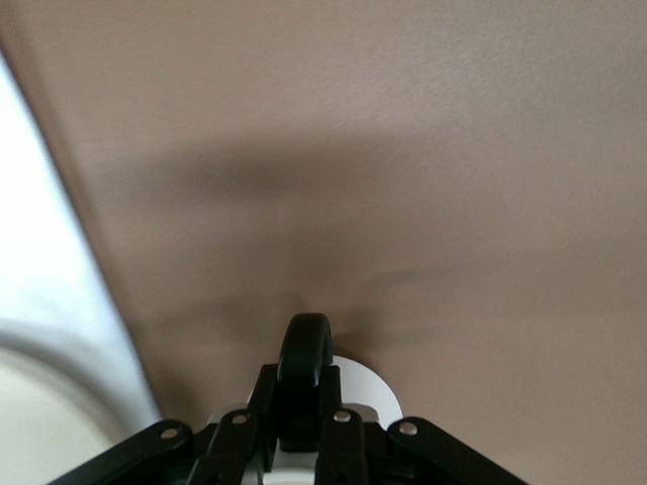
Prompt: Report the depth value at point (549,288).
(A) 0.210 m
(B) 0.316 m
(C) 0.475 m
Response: A

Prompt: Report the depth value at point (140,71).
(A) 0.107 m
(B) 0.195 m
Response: B

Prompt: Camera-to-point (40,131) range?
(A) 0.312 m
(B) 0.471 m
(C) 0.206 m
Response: C

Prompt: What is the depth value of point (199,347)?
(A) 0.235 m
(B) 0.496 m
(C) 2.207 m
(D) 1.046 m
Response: A

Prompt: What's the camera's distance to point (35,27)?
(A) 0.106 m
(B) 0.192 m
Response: B

